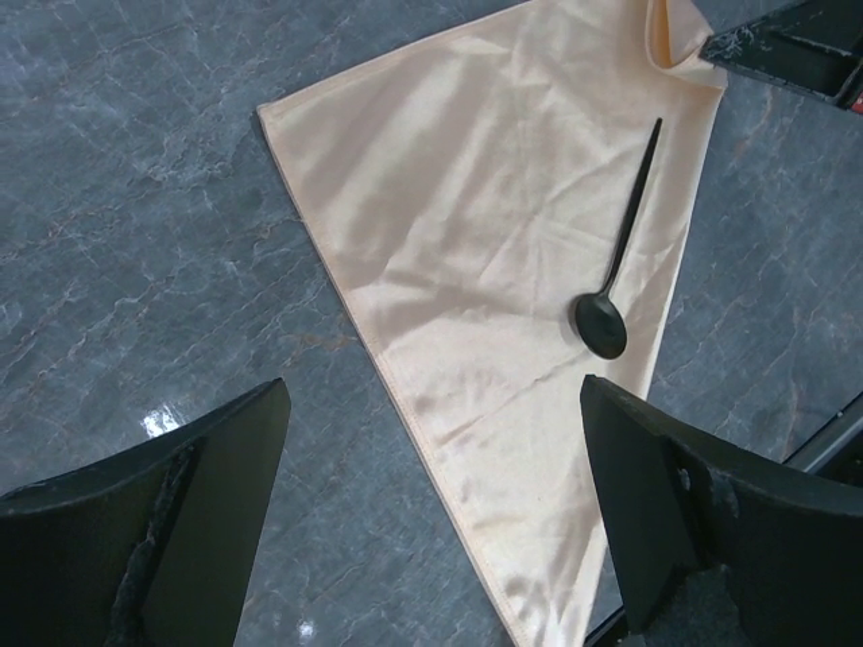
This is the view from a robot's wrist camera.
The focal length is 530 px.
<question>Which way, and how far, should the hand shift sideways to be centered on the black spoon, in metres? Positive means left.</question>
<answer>-0.119</answer>
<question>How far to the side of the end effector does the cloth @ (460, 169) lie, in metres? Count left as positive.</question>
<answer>-0.017</answer>
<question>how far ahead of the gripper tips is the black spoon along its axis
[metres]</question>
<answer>0.176</answer>
